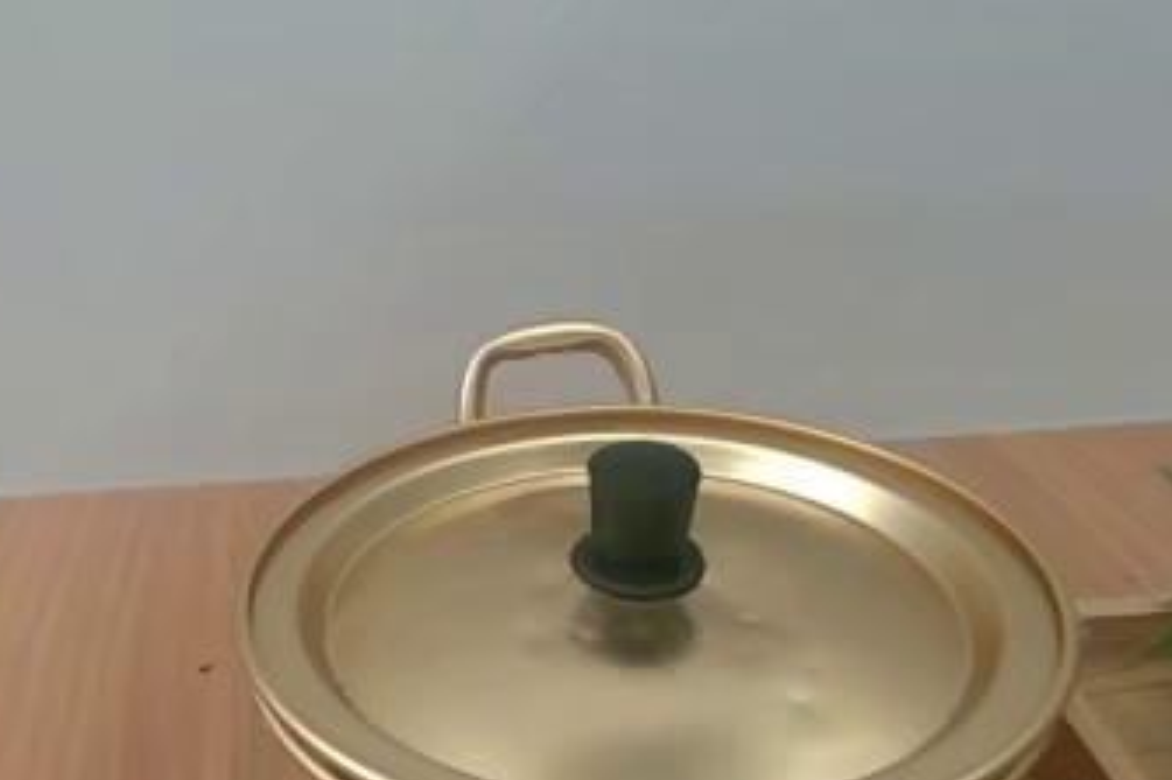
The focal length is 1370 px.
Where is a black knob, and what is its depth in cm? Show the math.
Pixel: (641, 557)
Opposite edges: (638, 442), (638, 599)
Apparent size = 599 − 442 = 157 px
Physical size ≈ 3.2 cm
Distance from the camera = focal length × physical size ÷ apparent size = 1370 × 3.2 ÷ 157 = 27.9 cm
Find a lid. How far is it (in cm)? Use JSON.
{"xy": [757, 617], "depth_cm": 27.2}
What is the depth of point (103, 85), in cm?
42.5
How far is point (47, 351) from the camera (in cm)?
46.9
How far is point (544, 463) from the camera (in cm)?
34.2
